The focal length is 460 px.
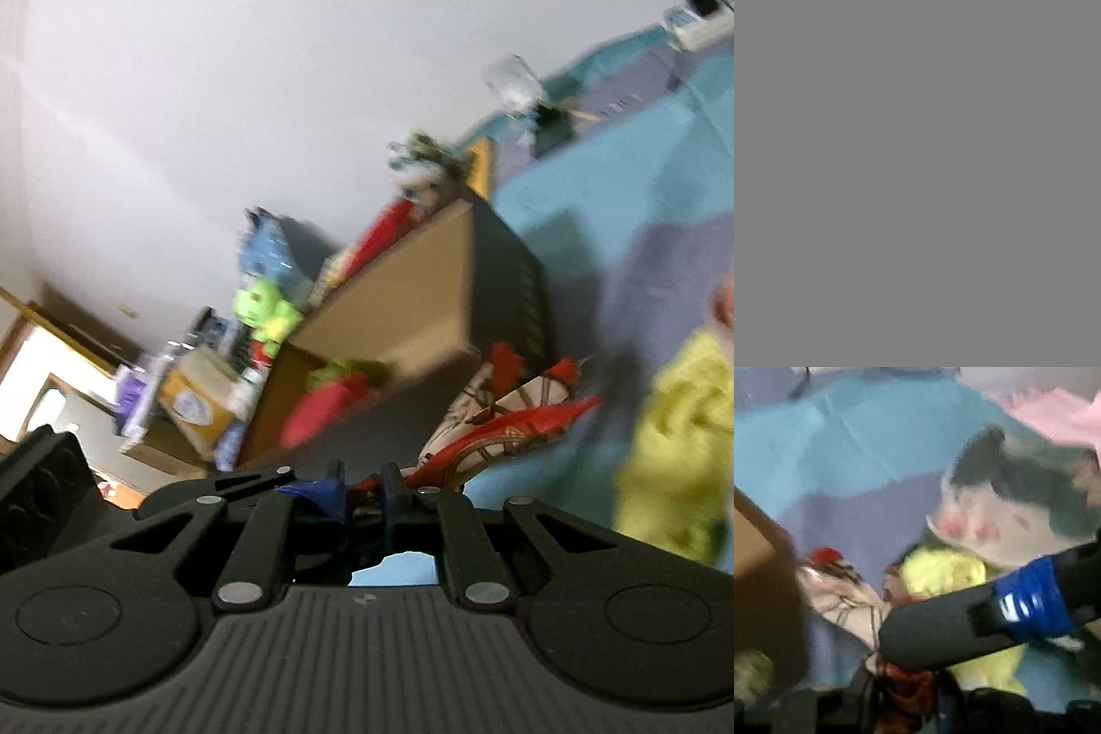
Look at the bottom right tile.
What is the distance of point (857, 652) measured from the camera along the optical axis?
28.6cm

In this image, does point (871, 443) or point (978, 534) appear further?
point (871, 443)

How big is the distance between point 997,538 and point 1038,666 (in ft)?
0.305

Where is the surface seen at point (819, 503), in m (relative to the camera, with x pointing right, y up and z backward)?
(-0.086, 0.041, -0.393)

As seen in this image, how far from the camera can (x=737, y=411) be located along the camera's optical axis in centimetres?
53.4

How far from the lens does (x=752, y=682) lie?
22.2 centimetres

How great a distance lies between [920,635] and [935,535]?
21.3cm

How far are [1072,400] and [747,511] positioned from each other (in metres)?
0.861

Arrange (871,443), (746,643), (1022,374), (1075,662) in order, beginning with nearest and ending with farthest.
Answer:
(746,643) → (1075,662) → (871,443) → (1022,374)

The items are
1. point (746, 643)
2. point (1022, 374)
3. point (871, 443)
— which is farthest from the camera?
point (1022, 374)

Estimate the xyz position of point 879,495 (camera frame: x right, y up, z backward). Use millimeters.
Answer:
(-35, 52, -426)

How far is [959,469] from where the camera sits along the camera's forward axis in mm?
346

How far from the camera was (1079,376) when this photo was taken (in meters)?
1.256

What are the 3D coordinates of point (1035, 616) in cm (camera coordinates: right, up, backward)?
(2.5, -1.4, -9.4)

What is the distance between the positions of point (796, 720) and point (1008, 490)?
25.9 centimetres

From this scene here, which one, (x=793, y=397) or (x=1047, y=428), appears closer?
(x=793, y=397)

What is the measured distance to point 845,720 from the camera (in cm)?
9.5

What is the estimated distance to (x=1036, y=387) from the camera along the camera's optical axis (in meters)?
1.168

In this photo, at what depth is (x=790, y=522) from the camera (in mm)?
363

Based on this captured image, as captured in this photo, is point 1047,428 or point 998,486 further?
point 1047,428

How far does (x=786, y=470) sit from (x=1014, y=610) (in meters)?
0.378

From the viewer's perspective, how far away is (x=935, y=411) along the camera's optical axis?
0.577m
